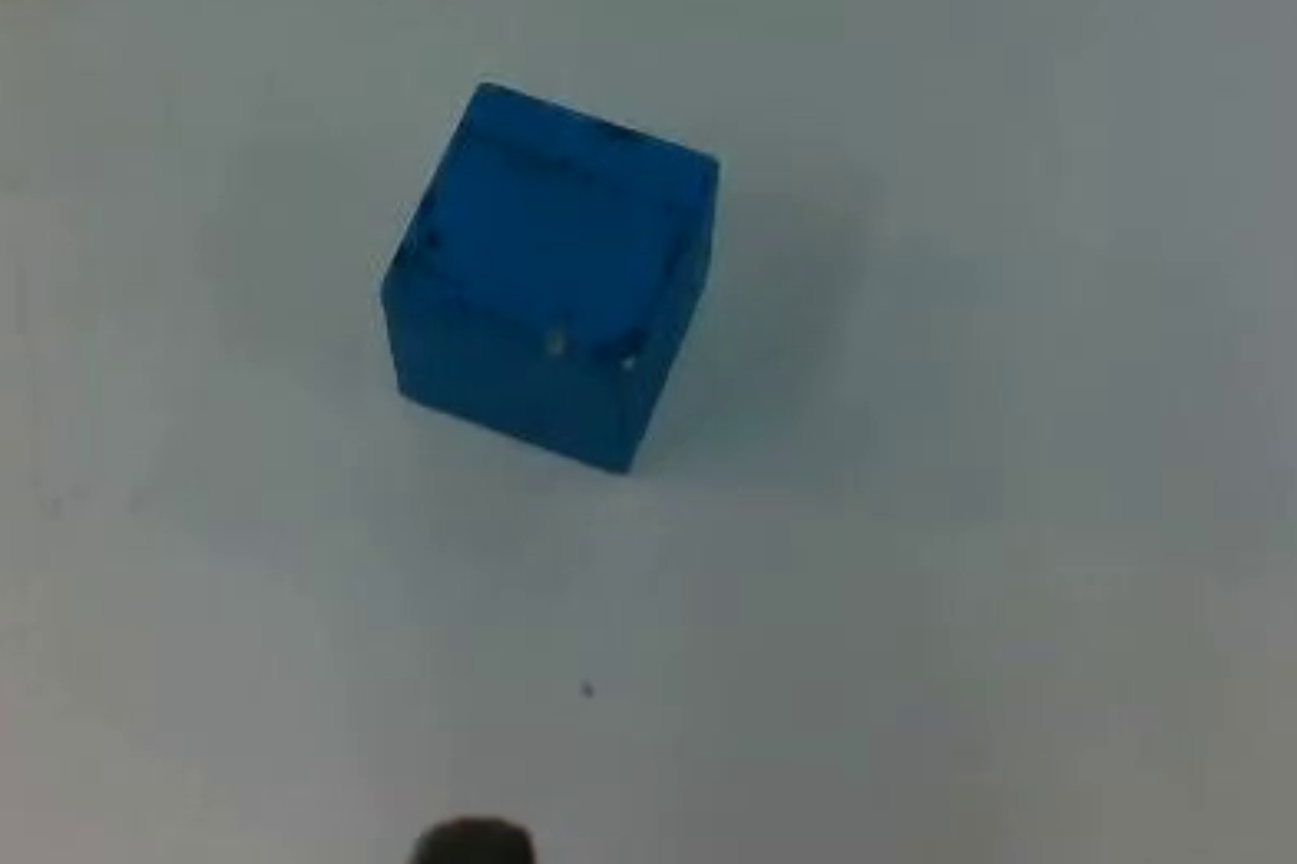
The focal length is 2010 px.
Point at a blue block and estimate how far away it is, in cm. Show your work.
Pixel: (550, 269)
Edge pixels: (491, 427), (603, 119)
Size in pixels = √((603 − 491)² + (427 − 119)²) = 328 px
Real size ≈ 6.6 cm
Distance from the camera = focal length × real size / size in pixels = 2010 × 6.6 / 328 = 40.4 cm
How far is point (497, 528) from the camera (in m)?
0.402
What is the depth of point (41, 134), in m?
0.441
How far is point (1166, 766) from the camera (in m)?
0.383
